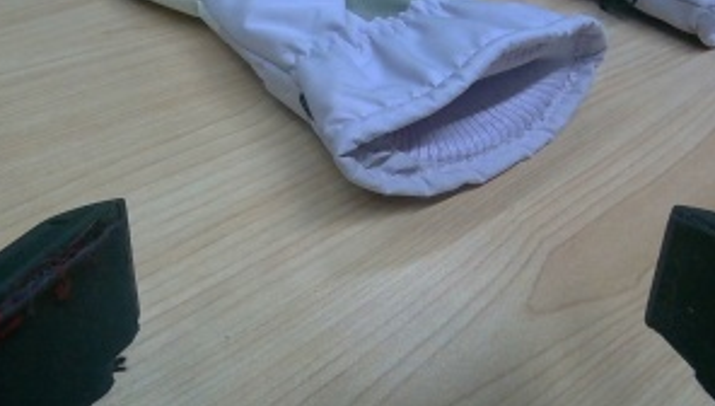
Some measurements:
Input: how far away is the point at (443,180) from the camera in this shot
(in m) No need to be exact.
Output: 0.17 m
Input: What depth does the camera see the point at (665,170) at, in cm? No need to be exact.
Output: 19 cm
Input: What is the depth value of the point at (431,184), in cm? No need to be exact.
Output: 17 cm
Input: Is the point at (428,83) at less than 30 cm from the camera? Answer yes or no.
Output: yes
